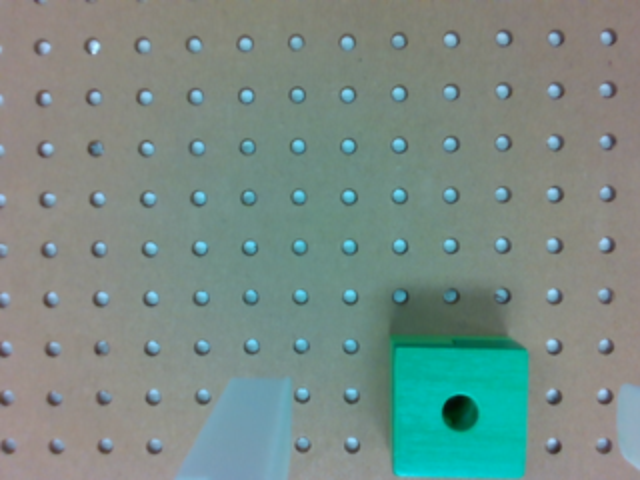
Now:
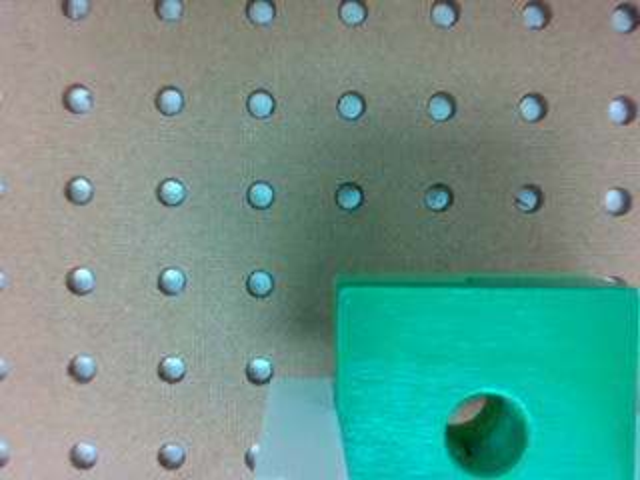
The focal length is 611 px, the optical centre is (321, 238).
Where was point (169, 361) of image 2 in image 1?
[300, 389]
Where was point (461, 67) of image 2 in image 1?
[461, 224]
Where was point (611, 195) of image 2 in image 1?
[551, 291]
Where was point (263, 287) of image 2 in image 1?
[352, 347]
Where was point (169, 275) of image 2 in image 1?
[299, 341]
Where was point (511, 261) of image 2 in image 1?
[493, 331]
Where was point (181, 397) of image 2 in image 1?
[307, 409]
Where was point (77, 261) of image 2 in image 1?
[249, 335]
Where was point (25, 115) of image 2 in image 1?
[221, 256]
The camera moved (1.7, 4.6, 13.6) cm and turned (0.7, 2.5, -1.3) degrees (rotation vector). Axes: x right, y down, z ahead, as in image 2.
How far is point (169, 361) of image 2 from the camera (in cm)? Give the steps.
In image 1: (300, 389)
Lens distortion: small
Without the rotation = (300, 389) rotated by (-0.7, -2.5, 1.3) degrees = (270, 397)
Shift in x = 270 − 169 = 101 px
Pixels from centre = 270 − 321 = -51 px
Depth = (focal length × move right − pixels from centre × move ahead) ÷ shift = (611 × 1.7 − (-51) × 13.6) ÷ 101 = (1038.7 − (-693.6)) ÷ 101 = 1732.3 ÷ 101 = 17.2 cm
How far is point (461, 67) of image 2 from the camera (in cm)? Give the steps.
In image 1: (461, 224)
Lens distortion: small
Without the rotation = (461, 224) rotated by (-0.7, -2.5, 1.3) degrees = (433, 234)
Shift in y = 234 − 67 = 167 px
Pixels from centre = 234 − 238 = -4 px
Depth = (focal length × move down − pixels from centre × move ahead) ÷ shift = (611 × 4.6 − (-4) × 13.6) ÷ 167 = (2810.6 − (-54.4)) ÷ 167 = 2865 ÷ 167 = 17.2 cm
